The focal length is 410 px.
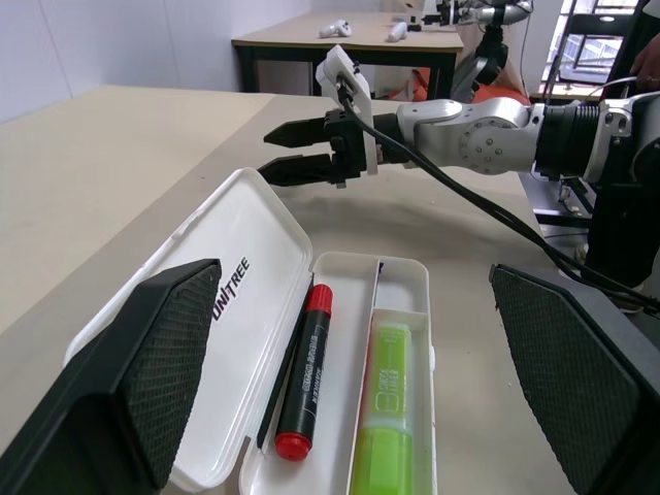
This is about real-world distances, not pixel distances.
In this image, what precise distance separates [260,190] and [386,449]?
172mm

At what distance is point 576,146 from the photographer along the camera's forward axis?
1.012 ft

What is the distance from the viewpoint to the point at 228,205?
23.7 centimetres

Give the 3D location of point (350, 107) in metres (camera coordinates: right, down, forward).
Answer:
(0.017, -0.114, 0.320)

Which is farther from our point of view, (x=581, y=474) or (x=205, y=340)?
(x=205, y=340)

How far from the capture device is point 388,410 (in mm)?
203

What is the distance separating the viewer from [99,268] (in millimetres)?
315

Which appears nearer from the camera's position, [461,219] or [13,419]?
[13,419]

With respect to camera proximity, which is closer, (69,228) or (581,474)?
(581,474)

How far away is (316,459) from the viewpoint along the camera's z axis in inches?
7.59

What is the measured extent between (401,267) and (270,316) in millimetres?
107

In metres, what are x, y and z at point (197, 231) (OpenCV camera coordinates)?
(-0.067, -0.010, 0.206)

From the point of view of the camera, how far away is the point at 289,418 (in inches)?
7.69

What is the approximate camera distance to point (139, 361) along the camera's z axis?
6.0 cm

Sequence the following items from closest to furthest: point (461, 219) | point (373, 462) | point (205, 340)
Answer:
1. point (205, 340)
2. point (373, 462)
3. point (461, 219)

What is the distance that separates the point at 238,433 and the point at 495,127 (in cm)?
28.8

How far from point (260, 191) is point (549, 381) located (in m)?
0.222

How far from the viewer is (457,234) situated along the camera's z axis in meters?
0.336

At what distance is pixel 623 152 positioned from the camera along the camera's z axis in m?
0.294

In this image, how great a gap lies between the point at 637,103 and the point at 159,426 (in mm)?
365

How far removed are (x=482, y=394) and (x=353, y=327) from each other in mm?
84

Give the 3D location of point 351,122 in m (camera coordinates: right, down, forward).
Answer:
(0.018, -0.107, 0.337)

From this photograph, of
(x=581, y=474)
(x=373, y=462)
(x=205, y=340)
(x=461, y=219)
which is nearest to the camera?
(x=581, y=474)
